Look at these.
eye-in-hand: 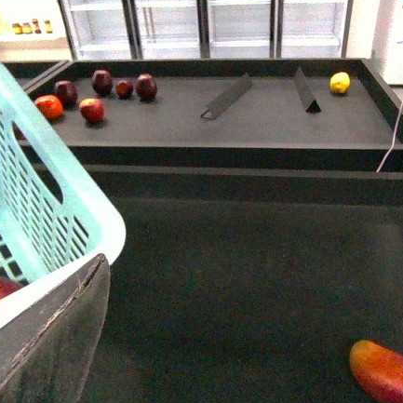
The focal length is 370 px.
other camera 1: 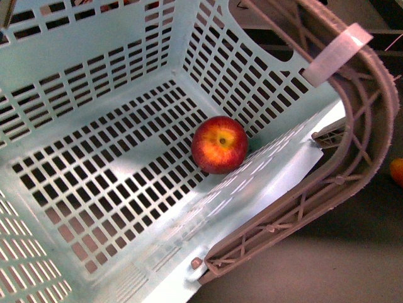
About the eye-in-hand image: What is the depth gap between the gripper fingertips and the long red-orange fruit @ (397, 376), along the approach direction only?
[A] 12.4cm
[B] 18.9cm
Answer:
[B] 18.9cm
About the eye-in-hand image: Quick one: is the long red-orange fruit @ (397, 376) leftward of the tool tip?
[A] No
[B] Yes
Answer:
[A] No
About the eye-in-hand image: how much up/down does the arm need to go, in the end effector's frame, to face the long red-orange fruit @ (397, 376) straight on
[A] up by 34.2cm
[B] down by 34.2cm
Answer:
[B] down by 34.2cm
